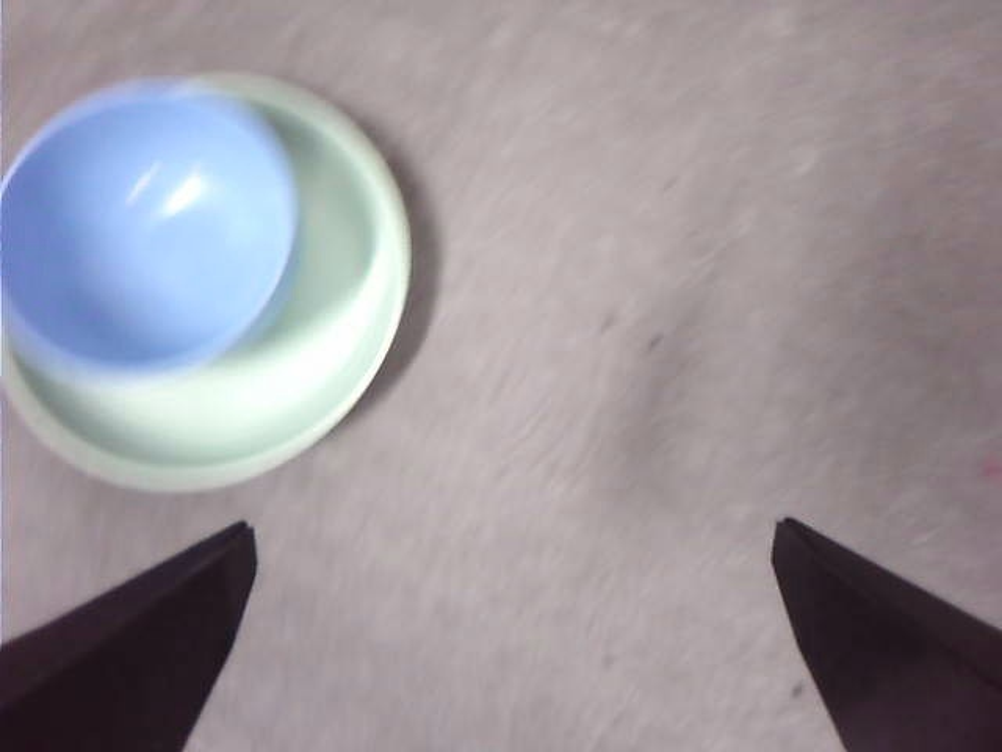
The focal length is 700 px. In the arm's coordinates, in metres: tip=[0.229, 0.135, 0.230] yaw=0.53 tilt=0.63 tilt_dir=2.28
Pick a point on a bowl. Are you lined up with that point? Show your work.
Bowl: pixel (146, 227)
Spot straight below the gripper: (568, 550)
Gap right in the image ≈ -0.210 m
Gap up in the image ≈ 0.156 m
Image right, in the arm's axes = (cos(yaw), sin(yaw)) = (cos(0.53), sin(0.53)) = (0.863, 0.506)
Image up, in the arm's axes = (-sin(yaw), cos(yaw)) = (-0.506, 0.863)
Move = gap right × image right + gap up × image up = -0.210 × (0.863, 0.506) + 0.156 × (-0.506, 0.863) = (-0.260, 0.028) m
Goal = tip + move = (0.229, 0.135) + (-0.260, 0.028) = (-0.031, 0.163) m
Length of the move = √((-0.260)² + 0.028²) = 0.262 m
Lined up (within 0.02 m)? 0.262 ≥ 0.02, so no
